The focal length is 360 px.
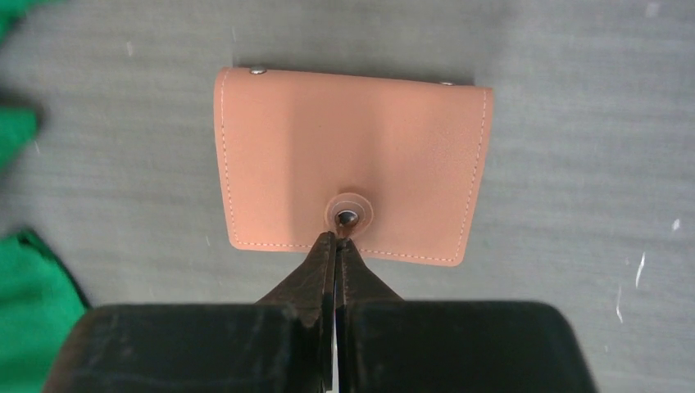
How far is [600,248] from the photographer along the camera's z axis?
162 mm

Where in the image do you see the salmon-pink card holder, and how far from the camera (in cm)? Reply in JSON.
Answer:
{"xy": [352, 155], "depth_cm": 13.5}

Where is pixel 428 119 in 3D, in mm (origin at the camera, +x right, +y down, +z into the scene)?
(31, -29, 128)

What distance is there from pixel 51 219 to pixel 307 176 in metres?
0.16

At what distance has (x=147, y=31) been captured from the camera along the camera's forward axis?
0.15 m

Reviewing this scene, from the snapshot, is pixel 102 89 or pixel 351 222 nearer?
pixel 351 222

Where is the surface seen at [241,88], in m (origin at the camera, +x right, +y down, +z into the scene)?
(-0.037, -0.041, 0.128)

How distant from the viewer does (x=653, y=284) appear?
6.55 inches

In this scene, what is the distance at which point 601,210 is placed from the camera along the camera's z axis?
156mm

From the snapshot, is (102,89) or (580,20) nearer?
(580,20)

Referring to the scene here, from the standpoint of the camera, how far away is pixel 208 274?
7.67 inches

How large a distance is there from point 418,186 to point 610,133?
0.273 feet

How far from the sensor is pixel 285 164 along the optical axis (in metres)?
0.14

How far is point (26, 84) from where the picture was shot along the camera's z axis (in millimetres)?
164

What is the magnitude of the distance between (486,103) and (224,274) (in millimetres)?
154

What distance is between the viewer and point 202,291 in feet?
0.66

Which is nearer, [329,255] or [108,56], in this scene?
[329,255]
